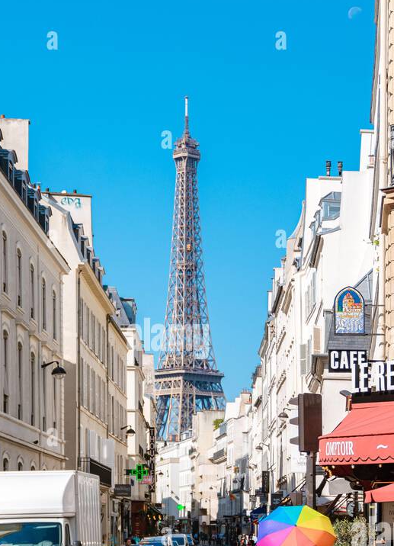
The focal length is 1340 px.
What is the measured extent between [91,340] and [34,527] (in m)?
44.0

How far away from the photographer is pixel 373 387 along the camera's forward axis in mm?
22006

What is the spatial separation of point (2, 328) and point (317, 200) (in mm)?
19208

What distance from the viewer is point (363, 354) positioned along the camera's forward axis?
23451 millimetres

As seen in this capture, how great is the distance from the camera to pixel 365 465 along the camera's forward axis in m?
20.9

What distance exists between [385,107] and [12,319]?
77.9ft

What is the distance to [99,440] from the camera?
242 ft

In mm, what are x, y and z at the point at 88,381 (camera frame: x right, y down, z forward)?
(-5654, 5664, 69915)

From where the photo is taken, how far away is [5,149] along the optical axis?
4956 centimetres

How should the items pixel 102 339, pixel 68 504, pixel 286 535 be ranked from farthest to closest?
pixel 102 339
pixel 68 504
pixel 286 535

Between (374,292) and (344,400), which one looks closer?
(374,292)

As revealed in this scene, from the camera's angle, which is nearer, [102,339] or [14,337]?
[14,337]

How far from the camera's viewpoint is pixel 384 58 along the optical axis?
28.4 meters

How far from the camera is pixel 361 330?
29715 millimetres

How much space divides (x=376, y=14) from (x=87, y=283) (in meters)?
37.0

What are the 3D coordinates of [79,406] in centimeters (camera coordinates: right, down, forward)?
(-563, 641, 6415)

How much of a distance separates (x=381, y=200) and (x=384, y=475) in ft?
25.8

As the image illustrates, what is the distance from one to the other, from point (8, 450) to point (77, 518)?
17.7 m

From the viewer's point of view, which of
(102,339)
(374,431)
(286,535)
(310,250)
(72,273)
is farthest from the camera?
(102,339)

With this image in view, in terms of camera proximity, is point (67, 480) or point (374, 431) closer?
point (374, 431)

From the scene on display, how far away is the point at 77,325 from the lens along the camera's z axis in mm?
65196

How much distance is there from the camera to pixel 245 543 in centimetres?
7891

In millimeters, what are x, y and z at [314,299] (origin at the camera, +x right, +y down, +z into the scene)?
(4604, 1037, 52904)
